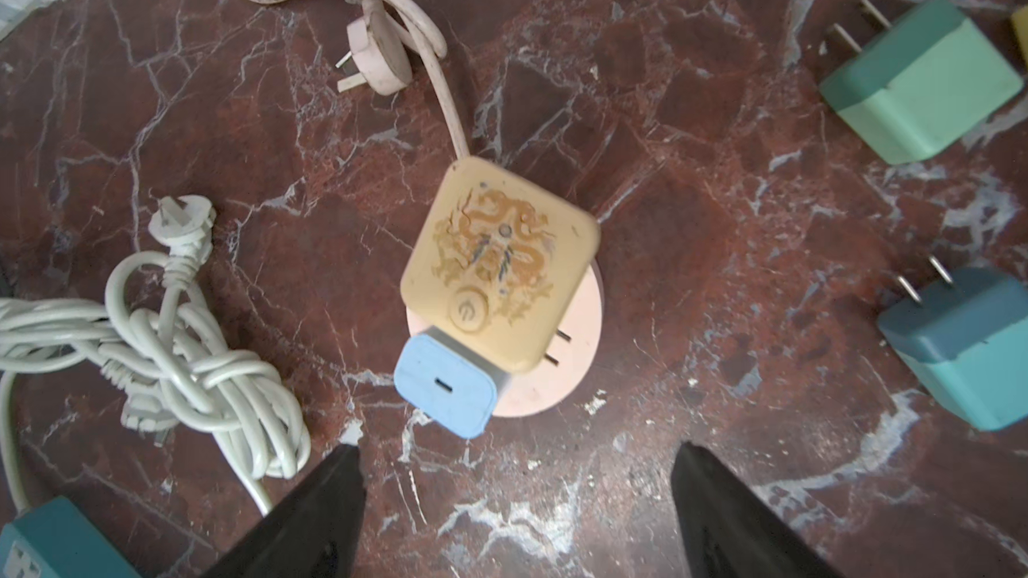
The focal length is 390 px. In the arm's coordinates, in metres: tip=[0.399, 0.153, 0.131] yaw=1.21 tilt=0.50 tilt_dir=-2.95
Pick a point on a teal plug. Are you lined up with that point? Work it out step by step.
Teal plug: pixel (930, 78)
Where the gripper would land: (574, 347)
Error right in the image: about 0.134 m
Error up in the image: about 0.107 m
Image right, in the arm's axes = (cos(yaw), sin(yaw)) = (cos(1.21), sin(1.21)) = (0.353, 0.936)
Image up, in the arm's axes = (-sin(yaw), cos(yaw)) = (-0.936, 0.353)
Move = error right * image right + error up * image up = 0.134 * (0.353, 0.936) + 0.107 * (-0.936, 0.353) = (-0.053, 0.163) m
New position = tip + move = (0.399, 0.153) + (-0.053, 0.163) = (0.346, 0.316) m
Distance to move = sqrt((-0.053)^2 + 0.163^2) = 0.171 m
Lined up (within 0.02 m)? 0.171 >= 0.02, so no
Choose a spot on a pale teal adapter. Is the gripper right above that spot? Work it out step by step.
Pale teal adapter: pixel (972, 332)
Where the gripper would land: (574, 347)
Error right in the image: about 0.152 m
Error up in the image: about 0.017 m
Image right, in the arm's axes = (cos(yaw), sin(yaw)) = (cos(1.21), sin(1.21)) = (0.353, 0.936)
Image up, in the arm's axes = (-sin(yaw), cos(yaw)) = (-0.936, 0.353)
Move = error right * image right + error up * image up = 0.152 * (0.353, 0.936) + 0.017 * (-0.936, 0.353) = (0.038, 0.148) m
New position = tip + move = (0.399, 0.153) + (0.038, 0.148) = (0.437, 0.301) m
Distance to move = sqrt(0.038^2 + 0.148^2) = 0.153 m
Lined up (within 0.02 m)? 0.153 >= 0.02, so no
